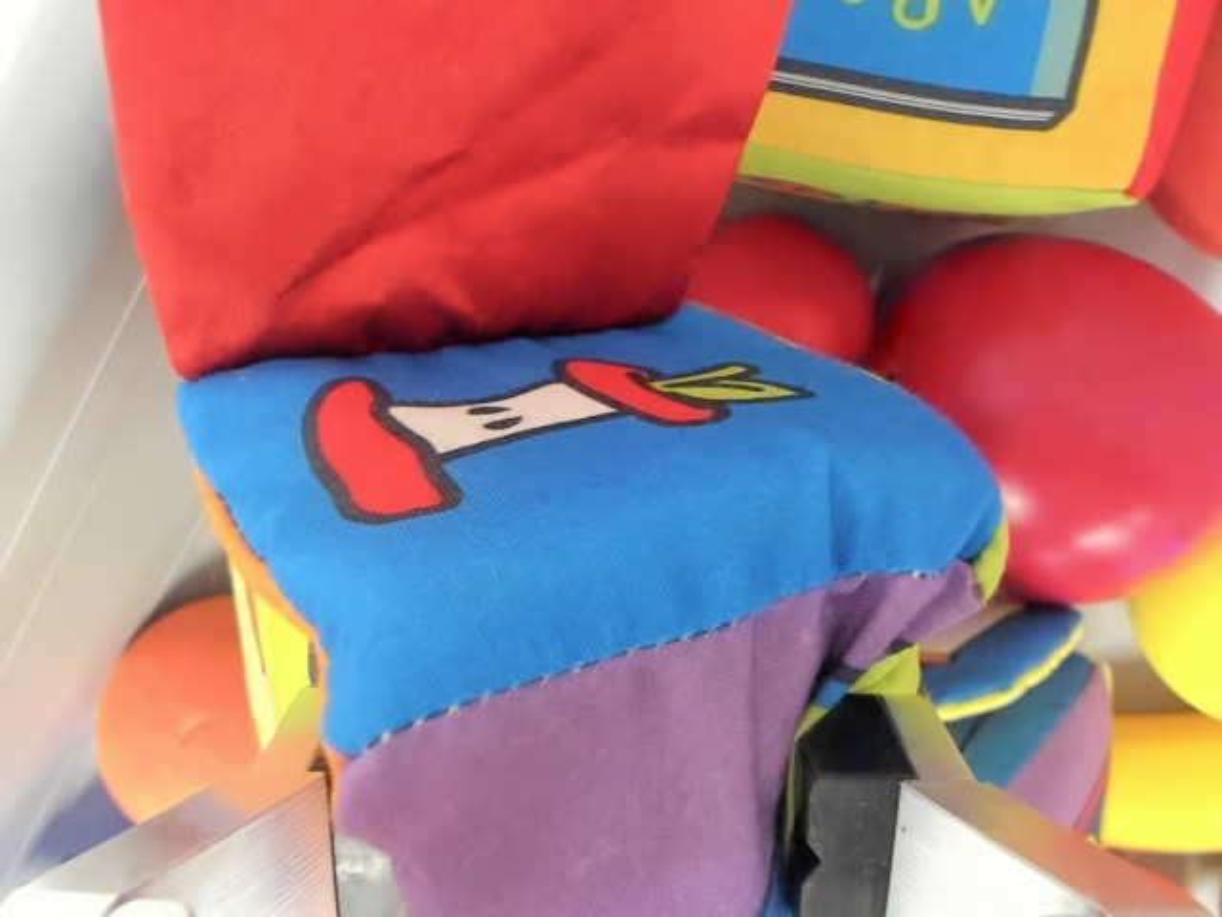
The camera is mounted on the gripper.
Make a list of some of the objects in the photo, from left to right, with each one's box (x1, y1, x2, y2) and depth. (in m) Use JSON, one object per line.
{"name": "orange ball", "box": [97, 596, 258, 823], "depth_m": 0.212}
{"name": "red plastic ball", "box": [687, 216, 874, 361], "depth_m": 0.188}
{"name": "red plastic ball", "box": [874, 237, 1222, 602], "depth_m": 0.179}
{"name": "yellow plastic cylinder", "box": [1102, 713, 1222, 854], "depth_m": 0.248}
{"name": "yellow ball", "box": [1130, 527, 1222, 718], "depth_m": 0.219}

